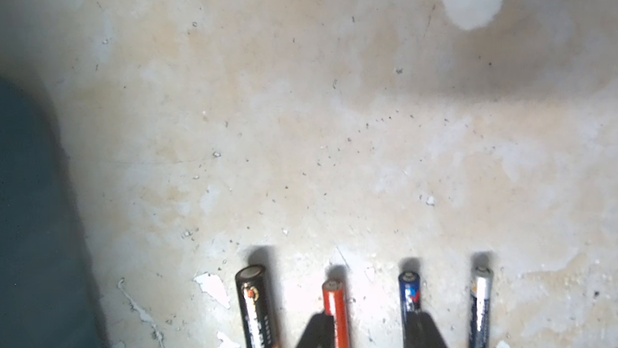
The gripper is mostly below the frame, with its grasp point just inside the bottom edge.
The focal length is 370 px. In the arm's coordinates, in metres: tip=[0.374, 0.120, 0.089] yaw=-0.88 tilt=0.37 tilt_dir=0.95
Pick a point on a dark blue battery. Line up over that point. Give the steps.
Dark blue battery: at (410, 295)
Where the gripper would land: (379, 225)
Offset right in the picture ≈ 0.014 m
Offset up in the picture ≈ -0.026 m
Picture right, in the arm's axes = (cos(yaw), sin(yaw)) = (cos(-0.88), sin(-0.88)) = (0.637, -0.771)
Picture up, in the arm's axes = (-sin(yaw), cos(yaw)) = (0.771, 0.637)
Move = offset right × picture right + offset up × picture up = 0.014 × (0.637, -0.771) + (-0.026) × (0.771, 0.637) = (-0.011, -0.027) m
Goal = tip + move = (0.374, 0.120) + (-0.011, -0.027) = (0.363, 0.093) m
Distance to move = √((-0.011)² + (-0.027)²) = 0.029 m
Lined up before the move (within 0.02 m)? 0.029 ≥ 0.02, so no
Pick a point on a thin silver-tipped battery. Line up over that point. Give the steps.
Thin silver-tipped battery: at (479, 316)
Where the gripper would land: (379, 225)
Offset right in the picture ≈ 0.044 m
Offset up in the picture ≈ -0.033 m
Picture right, in the arm's axes = (cos(yaw), sin(yaw)) = (cos(-0.88), sin(-0.88)) = (0.637, -0.771)
Picture up, in the arm's axes = (-sin(yaw), cos(yaw)) = (0.771, 0.637)
Move = offset right × picture right + offset up × picture up = 0.044 × (0.637, -0.771) + (-0.033) × (0.771, 0.637) = (0.003, -0.055) m
Goal = tip + move = (0.374, 0.120) + (0.003, -0.055) = (0.377, 0.065) m
Distance to move = √(0.003² + (-0.055)²) = 0.055 m
Lined up before the move (within 0.02 m)? 0.055 ≥ 0.02, so no
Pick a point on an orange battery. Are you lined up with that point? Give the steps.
Orange battery: at (337, 297)
Where the gripper would land: (379, 225)
Offset right in the picture ≈ -0.019 m
Offset up in the picture ≈ -0.029 m
Picture right, in the arm's axes = (cos(yaw), sin(yaw)) = (cos(-0.88), sin(-0.88)) = (0.637, -0.771)
Picture up, in the arm's axes = (-sin(yaw), cos(yaw)) = (0.771, 0.637)
Move = offset right × picture right + offset up × picture up = -0.019 × (0.637, -0.771) + (-0.029) × (0.771, 0.637) = (-0.034, -0.004) m
Goal = tip + move = (0.374, 0.120) + (-0.034, -0.004) = (0.340, 0.116) m
Distance to move = √((-0.034)² + (-0.004)²) = 0.034 m
Lined up (within 0.02 m)? 0.034 ≥ 0.02, so no
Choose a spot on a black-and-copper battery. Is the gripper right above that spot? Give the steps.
Black-and-copper battery: at (258, 324)
Where the gripper would land: (379, 225)
Offset right in the picture ≈ -0.054 m
Offset up in the picture ≈ -0.041 m
Picture right, in the arm's axes = (cos(yaw), sin(yaw)) = (cos(-0.88), sin(-0.88)) = (0.637, -0.771)
Picture up, in the arm's axes = (-sin(yaw), cos(yaw)) = (0.771, 0.637)
Move = offset right × picture right + offset up × picture up = -0.054 × (0.637, -0.771) + (-0.041) × (0.771, 0.637) = (-0.066, 0.016) m
Goal = tip + move = (0.374, 0.120) + (-0.066, 0.016) = (0.308, 0.136) m
Distance to move = √((-0.066)² + 0.016²) = 0.068 m
Lined up (within 0.02 m)? 0.068 ≥ 0.02, so no
